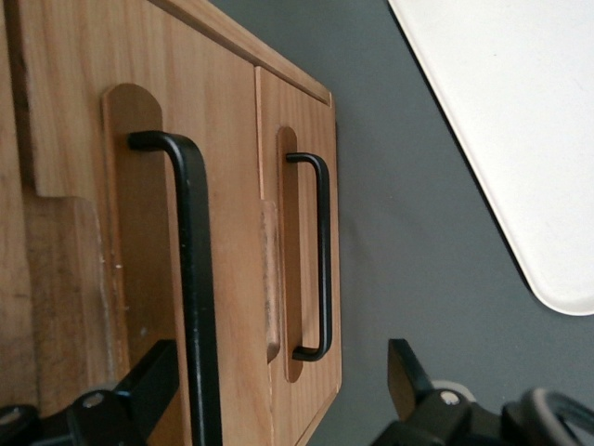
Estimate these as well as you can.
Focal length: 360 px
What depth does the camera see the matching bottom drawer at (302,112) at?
~12.1 inches.
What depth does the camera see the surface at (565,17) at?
~11.9 inches.
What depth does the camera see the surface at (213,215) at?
~7.8 inches.
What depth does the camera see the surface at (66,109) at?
~4.9 inches.
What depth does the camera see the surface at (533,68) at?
~12.4 inches.
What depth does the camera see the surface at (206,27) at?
~7.6 inches.
